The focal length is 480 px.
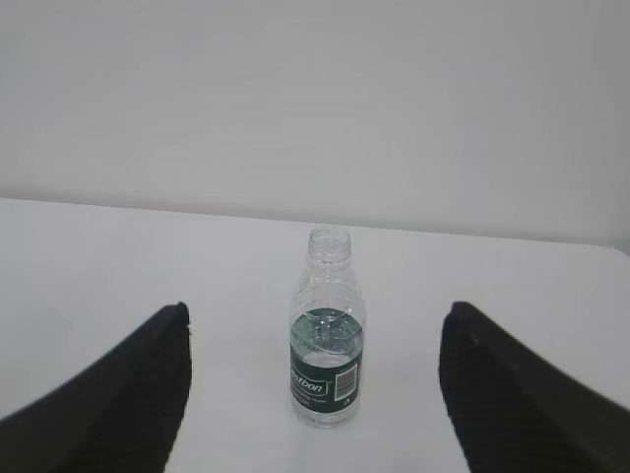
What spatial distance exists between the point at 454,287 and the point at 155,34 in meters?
0.455

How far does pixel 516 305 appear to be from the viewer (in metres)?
0.524

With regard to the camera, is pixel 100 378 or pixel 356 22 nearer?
pixel 100 378

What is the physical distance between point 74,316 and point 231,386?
194 mm

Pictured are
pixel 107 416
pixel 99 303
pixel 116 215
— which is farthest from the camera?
pixel 116 215

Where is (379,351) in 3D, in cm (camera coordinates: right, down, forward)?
(6.0, 12.8, 46.7)

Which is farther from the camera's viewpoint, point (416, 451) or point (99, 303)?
point (99, 303)

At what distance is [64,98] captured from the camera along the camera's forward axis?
0.634 metres

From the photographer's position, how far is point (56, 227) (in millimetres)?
641

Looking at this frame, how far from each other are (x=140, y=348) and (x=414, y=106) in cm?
54.4

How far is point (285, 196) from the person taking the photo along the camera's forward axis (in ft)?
2.244

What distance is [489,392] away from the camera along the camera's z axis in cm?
9.0

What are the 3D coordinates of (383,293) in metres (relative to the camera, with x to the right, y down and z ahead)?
(0.074, 0.083, 0.538)

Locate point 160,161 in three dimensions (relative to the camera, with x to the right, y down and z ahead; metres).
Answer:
(-0.217, -0.080, 0.673)

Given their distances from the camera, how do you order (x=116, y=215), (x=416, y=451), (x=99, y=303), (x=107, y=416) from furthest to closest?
1. (x=116, y=215)
2. (x=99, y=303)
3. (x=416, y=451)
4. (x=107, y=416)

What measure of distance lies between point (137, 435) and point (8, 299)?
533 mm

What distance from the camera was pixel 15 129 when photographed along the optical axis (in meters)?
0.671

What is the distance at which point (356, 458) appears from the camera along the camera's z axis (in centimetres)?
37.4

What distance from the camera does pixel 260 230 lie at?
2.108 feet

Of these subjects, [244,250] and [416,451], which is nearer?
[416,451]

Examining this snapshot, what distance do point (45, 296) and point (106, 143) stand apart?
234 millimetres

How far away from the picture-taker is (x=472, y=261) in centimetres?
59.2

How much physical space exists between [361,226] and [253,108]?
22.5cm
